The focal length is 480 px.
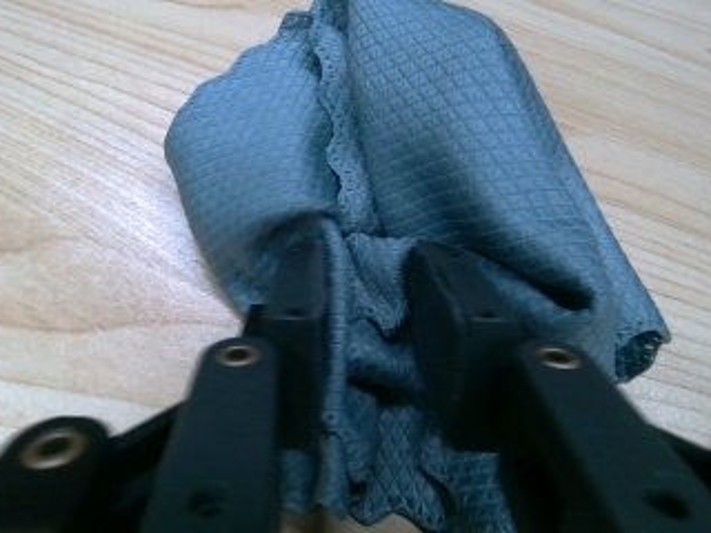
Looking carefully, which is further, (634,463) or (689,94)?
(689,94)

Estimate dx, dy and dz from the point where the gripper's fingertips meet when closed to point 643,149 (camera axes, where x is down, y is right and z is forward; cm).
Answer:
(-4.3, 8.3, 3.6)

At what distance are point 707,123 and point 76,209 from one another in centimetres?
18.7

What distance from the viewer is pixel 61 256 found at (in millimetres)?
111

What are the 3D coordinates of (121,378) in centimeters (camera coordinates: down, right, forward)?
(2.4, -5.1, 10.1)

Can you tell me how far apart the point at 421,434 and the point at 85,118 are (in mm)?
120

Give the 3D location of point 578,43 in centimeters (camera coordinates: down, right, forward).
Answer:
(-7.6, 7.6, 16.7)

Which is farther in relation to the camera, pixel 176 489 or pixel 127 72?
pixel 127 72

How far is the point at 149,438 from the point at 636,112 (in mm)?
164

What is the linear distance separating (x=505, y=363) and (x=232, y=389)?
0.04 metres

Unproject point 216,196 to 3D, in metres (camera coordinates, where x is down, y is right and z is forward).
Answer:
(-0.014, -0.028, 0.096)

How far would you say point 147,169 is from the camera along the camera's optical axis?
12.5 centimetres

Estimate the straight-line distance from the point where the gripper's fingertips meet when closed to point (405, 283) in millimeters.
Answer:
18

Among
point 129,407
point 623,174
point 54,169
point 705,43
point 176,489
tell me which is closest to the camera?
point 176,489

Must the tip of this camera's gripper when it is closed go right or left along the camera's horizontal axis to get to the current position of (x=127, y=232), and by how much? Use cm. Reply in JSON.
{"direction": "left", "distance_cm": 5.9}

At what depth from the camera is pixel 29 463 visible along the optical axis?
0.174 feet

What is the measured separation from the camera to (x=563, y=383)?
65mm

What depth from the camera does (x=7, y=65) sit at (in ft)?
0.44

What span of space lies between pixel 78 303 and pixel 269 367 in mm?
66

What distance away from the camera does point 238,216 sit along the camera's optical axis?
95mm

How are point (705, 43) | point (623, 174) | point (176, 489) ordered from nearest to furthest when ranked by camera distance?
point (176, 489) → point (623, 174) → point (705, 43)

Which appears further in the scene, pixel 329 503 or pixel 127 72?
pixel 127 72

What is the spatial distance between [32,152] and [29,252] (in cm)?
3.1

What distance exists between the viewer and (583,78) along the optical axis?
15.9 cm

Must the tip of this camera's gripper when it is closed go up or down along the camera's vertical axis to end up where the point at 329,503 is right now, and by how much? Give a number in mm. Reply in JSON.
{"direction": "down", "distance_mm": 31}

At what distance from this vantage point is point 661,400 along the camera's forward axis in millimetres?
112

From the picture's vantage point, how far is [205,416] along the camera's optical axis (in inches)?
2.28
